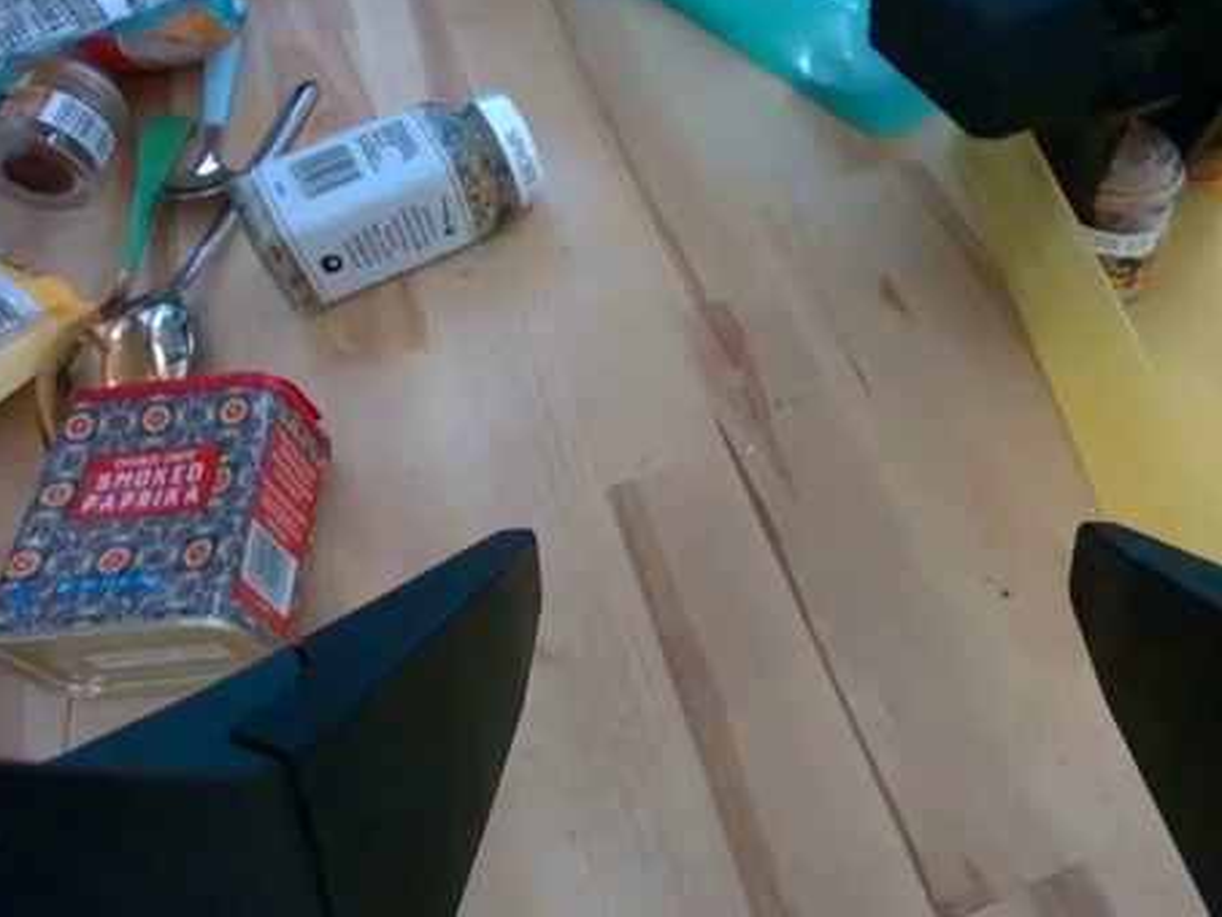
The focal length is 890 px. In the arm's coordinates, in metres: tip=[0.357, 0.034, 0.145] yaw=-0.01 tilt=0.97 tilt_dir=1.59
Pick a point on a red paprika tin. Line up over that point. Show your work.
Red paprika tin: pixel (144, 601)
Spot straight below the gripper: (815, 828)
Offset right in the picture: about -0.169 m
Offset up in the picture: about 0.044 m
Picture right, in the arm's axes = (cos(yaw), sin(yaw)) = (cos(-0.01), sin(-0.01)) = (1.000, -0.010)
Picture up, in the arm's axes = (-sin(yaw), cos(yaw)) = (0.010, 1.000)
Move = offset right * picture right + offset up * picture up = -0.169 * (1.000, -0.010) + 0.044 * (0.010, 1.000) = (-0.169, 0.046) m
Goal = tip + move = (0.357, 0.034) + (-0.169, 0.046) = (0.188, 0.080) m
Distance to move = sqrt((-0.169)^2 + 0.046^2) = 0.175 m
Lined up before moving (within 0.02 m)? 0.175 >= 0.02, so no
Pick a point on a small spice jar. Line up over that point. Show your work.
Small spice jar: pixel (50, 133)
Spot straight below the gripper: (815, 828)
Offset right in the picture: about -0.288 m
Offset up in the picture: about 0.241 m
Picture right, in the arm's axes = (cos(yaw), sin(yaw)) = (cos(-0.01), sin(-0.01)) = (1.000, -0.010)
Picture up, in the arm's axes = (-sin(yaw), cos(yaw)) = (0.010, 1.000)
Move = offset right * picture right + offset up * picture up = -0.288 * (1.000, -0.010) + 0.241 * (0.010, 1.000) = (-0.286, 0.244) m
Goal = tip + move = (0.357, 0.034) + (-0.286, 0.244) = (0.071, 0.278) m
Distance to move = sqrt((-0.286)^2 + 0.244^2) = 0.376 m
Lined up before moving (within 0.02 m)? 0.376 >= 0.02, so no
